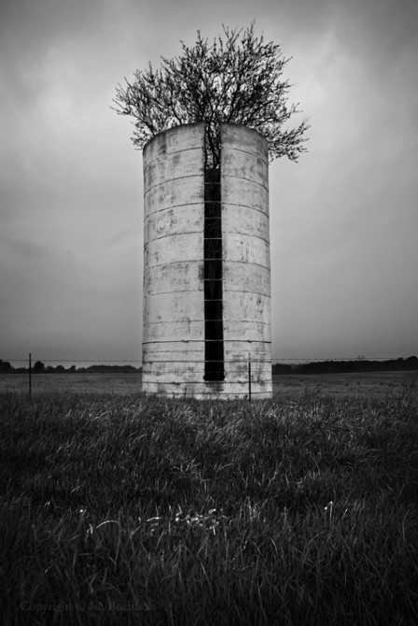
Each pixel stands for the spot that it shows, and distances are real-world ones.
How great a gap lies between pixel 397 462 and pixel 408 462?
0.12 meters

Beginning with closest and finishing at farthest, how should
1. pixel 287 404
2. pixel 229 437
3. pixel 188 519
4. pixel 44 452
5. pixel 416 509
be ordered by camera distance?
pixel 188 519
pixel 416 509
pixel 44 452
pixel 229 437
pixel 287 404

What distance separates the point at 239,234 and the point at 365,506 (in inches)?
388

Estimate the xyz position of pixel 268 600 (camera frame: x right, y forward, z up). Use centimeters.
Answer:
(26, 195, -126)

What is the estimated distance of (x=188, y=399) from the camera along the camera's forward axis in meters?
10.7

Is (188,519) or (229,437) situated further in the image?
(229,437)

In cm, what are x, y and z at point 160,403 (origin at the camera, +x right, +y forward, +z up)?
(-88, 800, -162)

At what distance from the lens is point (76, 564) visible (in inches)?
90.9

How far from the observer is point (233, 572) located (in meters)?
2.14

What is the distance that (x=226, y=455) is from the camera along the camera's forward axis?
481 cm

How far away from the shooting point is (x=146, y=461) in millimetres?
4465

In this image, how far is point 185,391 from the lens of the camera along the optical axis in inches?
468

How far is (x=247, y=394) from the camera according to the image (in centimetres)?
1209

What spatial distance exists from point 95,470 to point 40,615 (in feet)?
7.75

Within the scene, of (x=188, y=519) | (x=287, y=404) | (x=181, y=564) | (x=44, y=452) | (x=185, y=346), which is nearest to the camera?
(x=181, y=564)

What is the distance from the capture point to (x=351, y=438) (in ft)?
18.6

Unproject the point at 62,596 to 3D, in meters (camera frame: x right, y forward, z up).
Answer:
(-0.65, 1.96, -1.25)

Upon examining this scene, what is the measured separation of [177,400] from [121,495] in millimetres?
6954

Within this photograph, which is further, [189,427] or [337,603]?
[189,427]

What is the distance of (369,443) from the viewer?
571 cm

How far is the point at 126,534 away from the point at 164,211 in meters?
11.0

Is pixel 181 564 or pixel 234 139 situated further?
pixel 234 139

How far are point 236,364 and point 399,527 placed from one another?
9348mm
